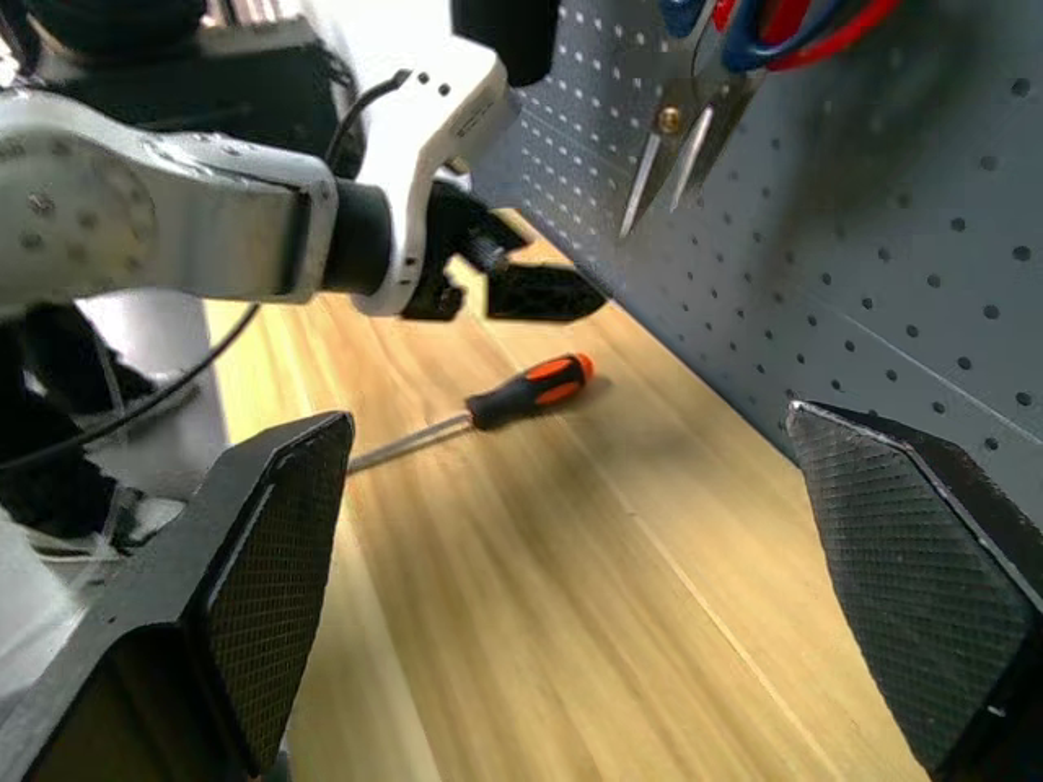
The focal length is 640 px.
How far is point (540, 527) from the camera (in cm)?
33.6
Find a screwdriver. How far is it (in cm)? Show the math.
Location: (559, 378)
Edges: (381, 463), (593, 363)
Size in pixels = sqrt((593 - 381)^2 + (463 - 363)^2) = 234 px
True size: about 14.7 cm
Depth = focal length * true size / size in pixels = 640 * 14.7 / 234 = 40.2 cm
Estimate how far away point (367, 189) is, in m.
0.265
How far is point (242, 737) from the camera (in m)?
0.063
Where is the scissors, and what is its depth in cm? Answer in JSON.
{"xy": [701, 109], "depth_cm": 26.6}
